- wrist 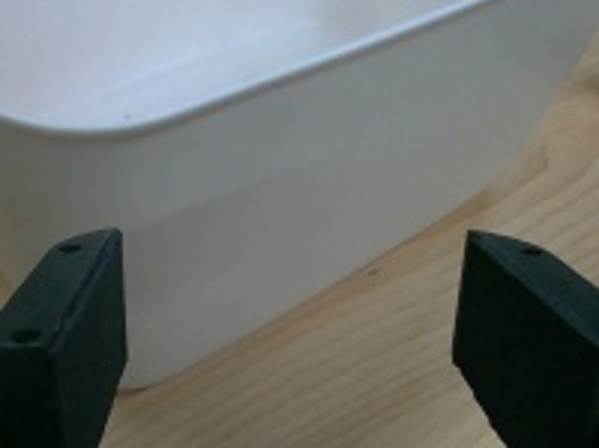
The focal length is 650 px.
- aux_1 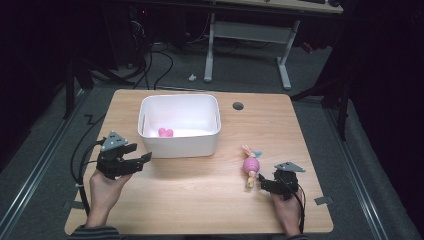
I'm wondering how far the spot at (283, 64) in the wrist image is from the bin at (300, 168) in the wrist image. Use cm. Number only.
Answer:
20.4
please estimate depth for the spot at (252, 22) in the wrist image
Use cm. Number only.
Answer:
37.6
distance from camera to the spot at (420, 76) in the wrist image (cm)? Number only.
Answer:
18.6
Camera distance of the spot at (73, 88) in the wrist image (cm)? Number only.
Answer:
32.4
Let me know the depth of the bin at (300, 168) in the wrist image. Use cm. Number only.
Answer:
18.2
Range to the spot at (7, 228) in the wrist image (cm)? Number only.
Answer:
16.3
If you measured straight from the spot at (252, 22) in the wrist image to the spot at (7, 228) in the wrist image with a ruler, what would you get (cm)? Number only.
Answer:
24.8
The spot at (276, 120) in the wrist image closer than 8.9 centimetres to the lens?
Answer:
no
